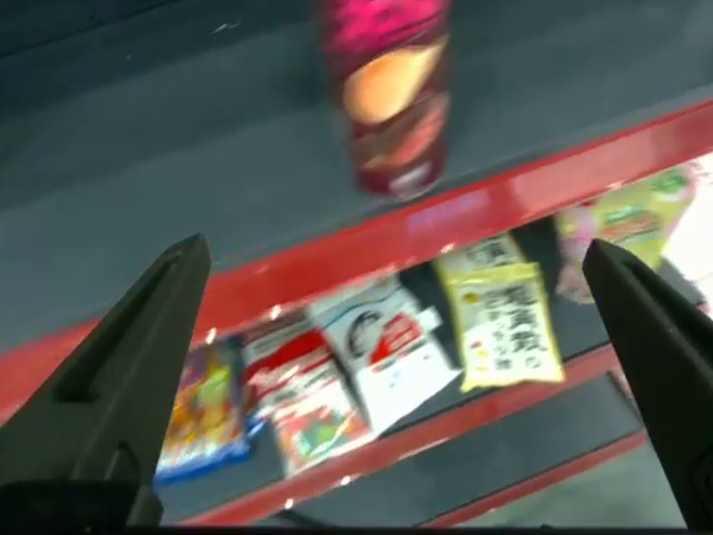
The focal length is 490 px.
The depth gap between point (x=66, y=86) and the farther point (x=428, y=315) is 218 mm.
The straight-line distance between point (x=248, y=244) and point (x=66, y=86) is 319 mm.
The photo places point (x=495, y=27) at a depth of 430 mm.
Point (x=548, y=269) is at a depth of 753 mm.
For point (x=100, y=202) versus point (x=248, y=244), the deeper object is point (x=100, y=202).
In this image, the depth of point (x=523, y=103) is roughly 354 mm.
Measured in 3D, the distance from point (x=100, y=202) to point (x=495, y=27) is 360 mm.
